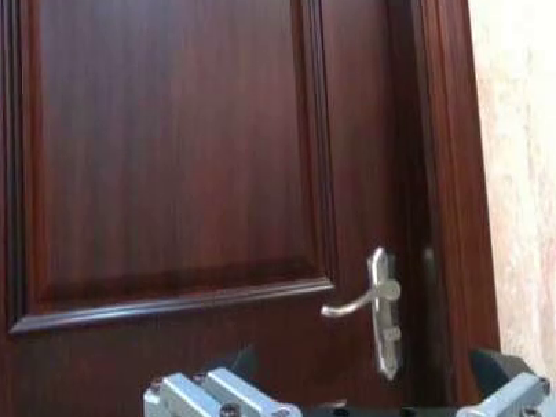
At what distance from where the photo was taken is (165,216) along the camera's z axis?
0.660 metres

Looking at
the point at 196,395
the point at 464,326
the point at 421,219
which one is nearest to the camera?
the point at 196,395

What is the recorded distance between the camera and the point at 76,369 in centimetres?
63.4

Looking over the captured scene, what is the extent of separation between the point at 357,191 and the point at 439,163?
13.8cm

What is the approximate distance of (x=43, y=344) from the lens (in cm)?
63.6

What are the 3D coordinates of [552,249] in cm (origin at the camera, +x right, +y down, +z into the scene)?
(38.4, 4.3, 57.5)

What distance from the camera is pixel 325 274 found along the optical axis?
0.659 m

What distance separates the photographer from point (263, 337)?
64.5 cm

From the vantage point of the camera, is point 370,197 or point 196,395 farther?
point 370,197

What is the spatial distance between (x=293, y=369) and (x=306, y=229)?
15.3 cm

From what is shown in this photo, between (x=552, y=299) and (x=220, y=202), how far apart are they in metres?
0.479

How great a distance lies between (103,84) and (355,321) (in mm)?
442

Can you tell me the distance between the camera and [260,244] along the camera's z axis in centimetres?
66.0

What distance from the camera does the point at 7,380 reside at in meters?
0.631

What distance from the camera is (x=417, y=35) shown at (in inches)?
23.85

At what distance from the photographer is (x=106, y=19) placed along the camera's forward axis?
682mm

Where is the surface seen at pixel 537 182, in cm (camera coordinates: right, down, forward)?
(36.6, -2.8, 58.3)

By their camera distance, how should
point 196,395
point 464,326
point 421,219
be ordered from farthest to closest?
point 421,219, point 464,326, point 196,395

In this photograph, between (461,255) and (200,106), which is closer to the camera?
(461,255)

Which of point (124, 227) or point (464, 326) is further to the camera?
point (124, 227)

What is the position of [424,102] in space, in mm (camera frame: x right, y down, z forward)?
(205, -111, 597)

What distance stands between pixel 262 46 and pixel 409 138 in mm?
246

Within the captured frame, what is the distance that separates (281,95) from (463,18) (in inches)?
10.79
